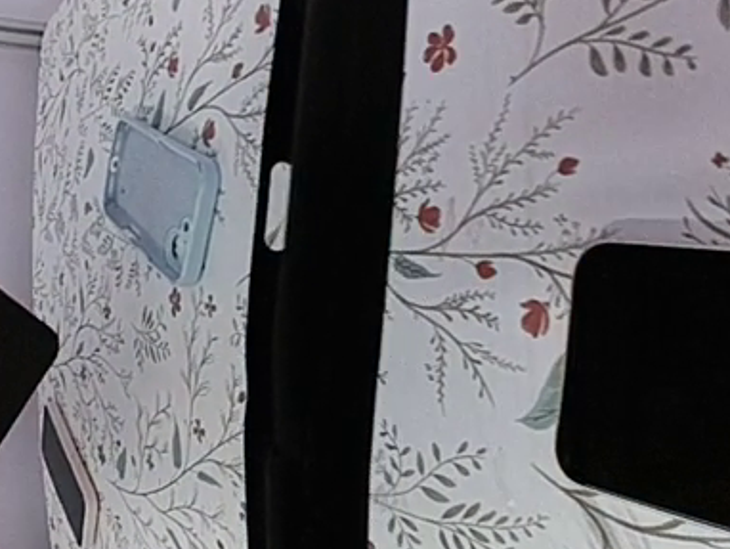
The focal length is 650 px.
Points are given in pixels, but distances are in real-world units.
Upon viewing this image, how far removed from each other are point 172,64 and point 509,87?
10.35 inches

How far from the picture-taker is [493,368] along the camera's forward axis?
209 millimetres

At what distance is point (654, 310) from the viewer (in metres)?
0.159

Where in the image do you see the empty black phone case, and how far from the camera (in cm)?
(331,188), 7.0 cm

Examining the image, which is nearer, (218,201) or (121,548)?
(218,201)

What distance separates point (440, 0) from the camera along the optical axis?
22.2 centimetres

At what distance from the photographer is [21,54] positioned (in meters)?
0.725

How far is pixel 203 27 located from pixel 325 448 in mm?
345

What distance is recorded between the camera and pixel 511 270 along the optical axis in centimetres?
20.4

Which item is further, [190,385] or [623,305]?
[190,385]

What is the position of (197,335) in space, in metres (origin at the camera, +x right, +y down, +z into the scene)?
(-0.095, 0.035, 0.361)

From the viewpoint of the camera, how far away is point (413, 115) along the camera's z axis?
23.4cm

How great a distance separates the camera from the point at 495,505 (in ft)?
0.678

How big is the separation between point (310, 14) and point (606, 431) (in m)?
0.143

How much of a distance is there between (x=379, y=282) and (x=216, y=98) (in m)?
0.302

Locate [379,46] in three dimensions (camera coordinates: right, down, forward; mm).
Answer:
(2, -26, 71)

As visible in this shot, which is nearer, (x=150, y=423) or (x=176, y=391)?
(x=176, y=391)

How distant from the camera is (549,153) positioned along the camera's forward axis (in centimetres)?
19.1
